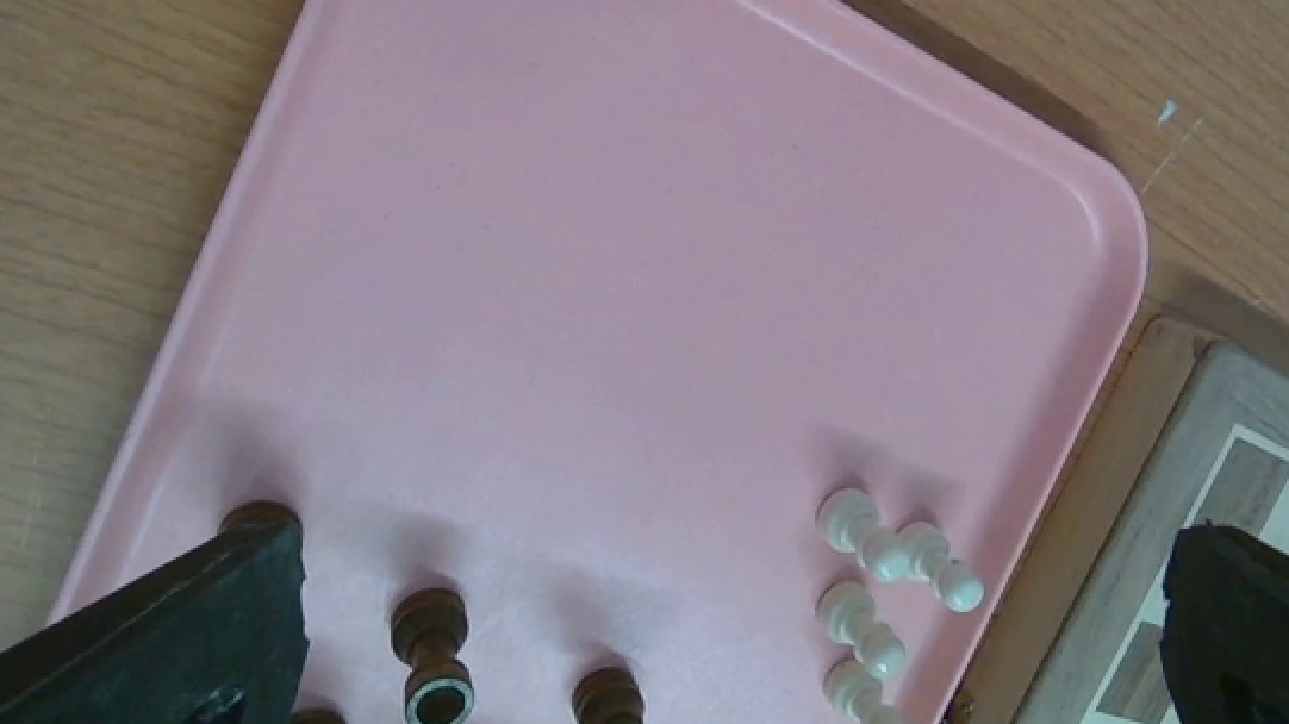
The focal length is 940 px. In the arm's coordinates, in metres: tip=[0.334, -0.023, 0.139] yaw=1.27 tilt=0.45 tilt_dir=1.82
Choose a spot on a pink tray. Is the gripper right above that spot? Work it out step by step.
Pink tray: pixel (611, 253)
Spot straight below the gripper: (523, 297)
Error right in the picture ≈ 0.020 m
Error up in the picture ≈ 0.008 m
Picture right, in the arm's axes = (cos(yaw), sin(yaw)) = (cos(1.27), sin(1.27)) = (0.296, 0.955)
Picture up, in the arm's axes = (-sin(yaw), cos(yaw)) = (-0.955, 0.296)
Move = error right × picture right + error up × picture up = 0.020 × (0.296, 0.955) + 0.008 × (-0.955, 0.296) = (-0.002, 0.021) m
Goal = tip + move = (0.334, -0.023) + (-0.002, 0.021) = (0.332, -0.002) m
Distance to move = √((-0.002)² + 0.021²) = 0.021 m
Lined up (within 0.02 m)? 0.021 ≥ 0.02, so no
